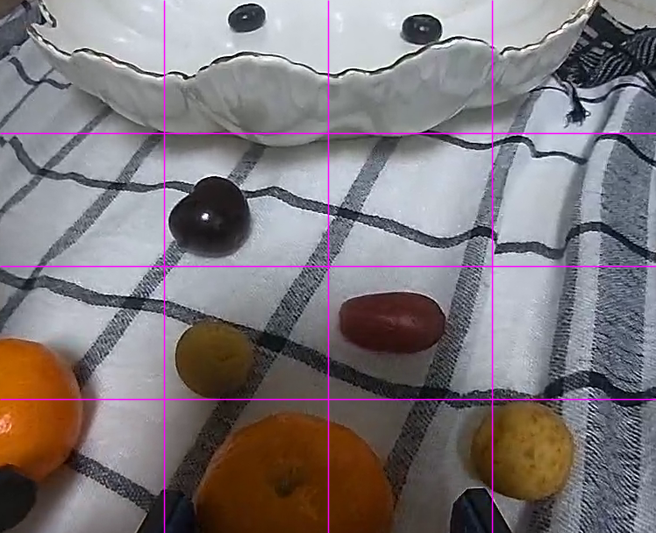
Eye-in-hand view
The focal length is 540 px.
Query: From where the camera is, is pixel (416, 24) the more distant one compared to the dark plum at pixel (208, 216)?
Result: Yes
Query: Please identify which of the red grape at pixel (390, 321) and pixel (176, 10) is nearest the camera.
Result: The red grape at pixel (390, 321), it seems.
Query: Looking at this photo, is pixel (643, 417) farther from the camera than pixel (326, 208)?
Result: No
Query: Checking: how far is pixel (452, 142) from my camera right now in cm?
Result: It's about 23.3 cm away.
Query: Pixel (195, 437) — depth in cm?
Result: 15.1 cm or so.
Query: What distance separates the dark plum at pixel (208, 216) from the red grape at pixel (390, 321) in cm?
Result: Around 7.3 cm, point to point.
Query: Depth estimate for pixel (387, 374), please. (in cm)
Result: It's roughly 16.1 cm from the lens.
